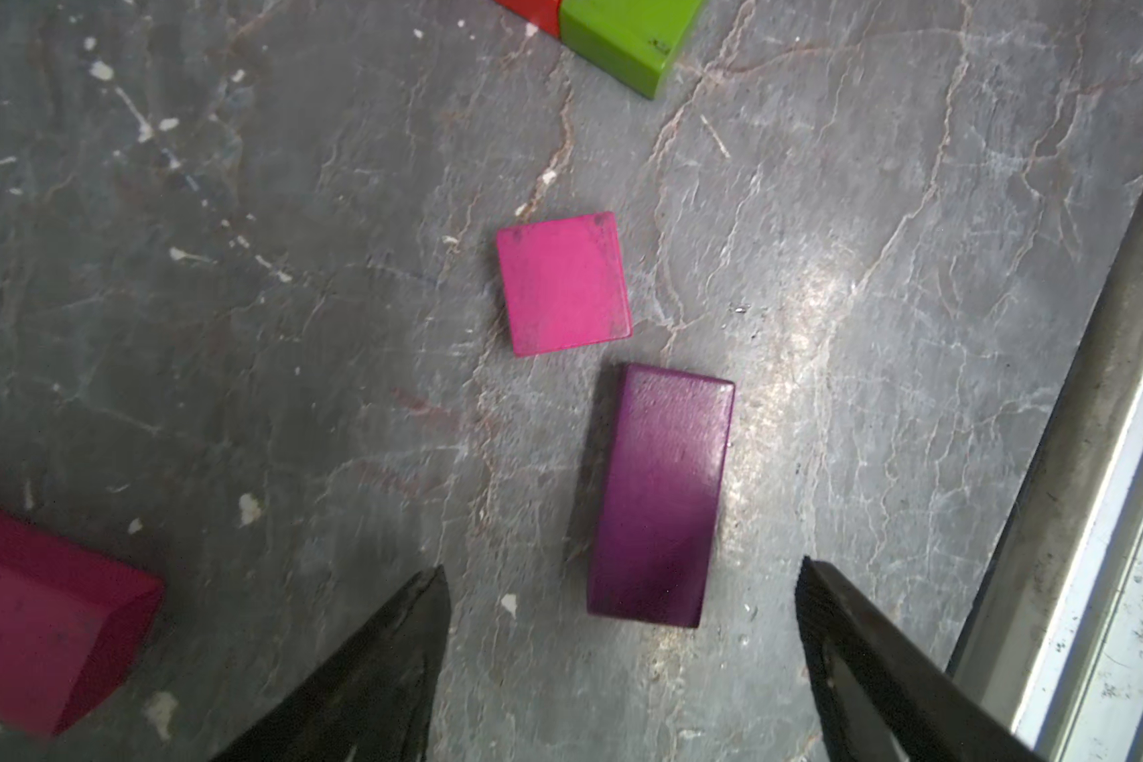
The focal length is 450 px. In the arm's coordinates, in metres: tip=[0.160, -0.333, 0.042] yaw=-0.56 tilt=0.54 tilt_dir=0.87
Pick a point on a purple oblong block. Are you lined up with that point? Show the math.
Purple oblong block: at (658, 493)
Going straight down, the gripper lands at: (618, 563)
Error right in the picture ≈ 0.010 m
Error up in the picture ≈ 0.016 m
Picture right, in the arm's axes = (cos(yaw), sin(yaw)) = (cos(-0.56), sin(-0.56)) = (0.847, -0.531)
Picture up, in the arm's axes = (-sin(yaw), cos(yaw)) = (0.531, 0.847)
Move = error right × picture right + error up × picture up = 0.010 × (0.847, -0.531) + 0.016 × (0.531, 0.847) = (0.017, 0.008) m
New position = tip + move = (0.160, -0.333) + (0.017, 0.008) = (0.177, -0.325) m
Distance to move = √(0.017² + 0.008²) = 0.019 m
Lined up (within 0.02 m)? 0.019 < 0.02, so yes
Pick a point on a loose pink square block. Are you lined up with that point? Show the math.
Loose pink square block: at (563, 282)
Going straight down, the gripper lands at: (618, 563)
Error right in the picture ≈ -0.013 m
Error up in the picture ≈ 0.066 m
Picture right, in the arm's axes = (cos(yaw), sin(yaw)) = (cos(-0.56), sin(-0.56)) = (0.847, -0.531)
Picture up, in the arm's axes = (-sin(yaw), cos(yaw)) = (0.531, 0.847)
Move = error right × picture right + error up × picture up = -0.013 × (0.847, -0.531) + 0.066 × (0.531, 0.847) = (0.024, 0.063) m
New position = tip + move = (0.160, -0.333) + (0.024, 0.063) = (0.184, -0.270) m
Distance to move = √(0.024² + 0.063²) = 0.067 m
Lined up (within 0.02 m)? 0.067 ≥ 0.02, so no
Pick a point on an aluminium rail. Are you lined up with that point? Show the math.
Aluminium rail: at (1131, 515)
Going straight down, the gripper lands at: (618, 563)
Error right in the picture ≈ 0.162 m
Error up in the picture ≈ 0.001 m
Picture right, in the arm's axes = (cos(yaw), sin(yaw)) = (cos(-0.56), sin(-0.56)) = (0.847, -0.531)
Picture up, in the arm's axes = (-sin(yaw), cos(yaw)) = (0.531, 0.847)
Move = error right × picture right + error up × picture up = 0.162 × (0.847, -0.531) + 0.001 × (0.531, 0.847) = (0.138, -0.085) m
New position = tip + move = (0.160, -0.333) + (0.138, -0.085) = (0.298, -0.418) m
Distance to move = √(0.138² + (-0.085)²) = 0.162 m
Lined up (within 0.02 m)? 0.162 ≥ 0.02, so no
